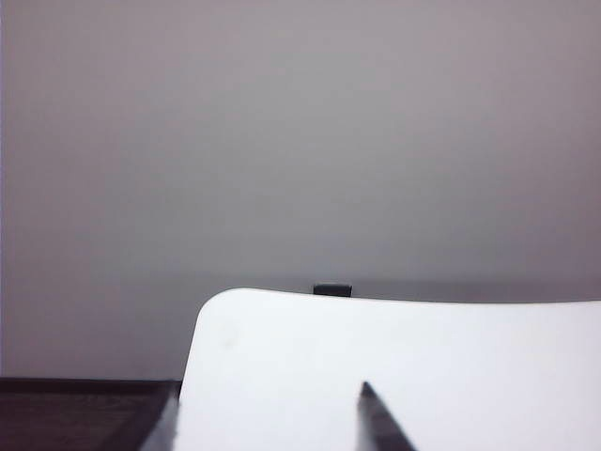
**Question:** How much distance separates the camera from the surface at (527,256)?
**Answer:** approx. 91.4 cm

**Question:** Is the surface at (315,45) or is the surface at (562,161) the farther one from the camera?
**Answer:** the surface at (562,161)

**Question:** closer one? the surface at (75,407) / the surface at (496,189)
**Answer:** the surface at (496,189)

